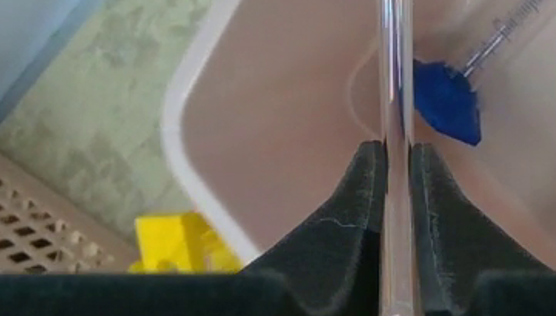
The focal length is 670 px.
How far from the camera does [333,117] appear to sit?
324 mm

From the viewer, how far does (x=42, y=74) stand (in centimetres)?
59.0

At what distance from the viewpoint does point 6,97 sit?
630 mm

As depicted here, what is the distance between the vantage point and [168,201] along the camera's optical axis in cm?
51.6

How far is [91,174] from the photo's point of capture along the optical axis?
57.0 centimetres

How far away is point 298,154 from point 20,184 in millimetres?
385

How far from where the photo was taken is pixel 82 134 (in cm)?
56.9

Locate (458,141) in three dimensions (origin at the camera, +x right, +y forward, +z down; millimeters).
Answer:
(86, 314, -8)

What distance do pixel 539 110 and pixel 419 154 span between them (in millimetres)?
209

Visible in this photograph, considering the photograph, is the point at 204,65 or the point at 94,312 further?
the point at 204,65

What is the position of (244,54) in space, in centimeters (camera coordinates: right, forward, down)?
(-1.2, 26.2, -4.0)

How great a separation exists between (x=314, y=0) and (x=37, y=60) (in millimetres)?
389

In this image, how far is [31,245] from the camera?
54.5 cm

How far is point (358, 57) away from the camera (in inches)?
12.76

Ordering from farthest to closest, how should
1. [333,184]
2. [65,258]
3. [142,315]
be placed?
[65,258], [333,184], [142,315]

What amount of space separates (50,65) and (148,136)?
4.95 inches

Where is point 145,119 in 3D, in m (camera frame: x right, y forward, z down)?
(-0.094, 0.515, -0.030)

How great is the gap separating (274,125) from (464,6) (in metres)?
0.114

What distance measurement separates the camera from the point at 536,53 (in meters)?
0.307

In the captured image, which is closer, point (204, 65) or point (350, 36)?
point (204, 65)

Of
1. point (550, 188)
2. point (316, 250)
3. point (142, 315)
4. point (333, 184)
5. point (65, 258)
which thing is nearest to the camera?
point (142, 315)

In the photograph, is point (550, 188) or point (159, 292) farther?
point (550, 188)

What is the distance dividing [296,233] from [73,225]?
19.75 inches
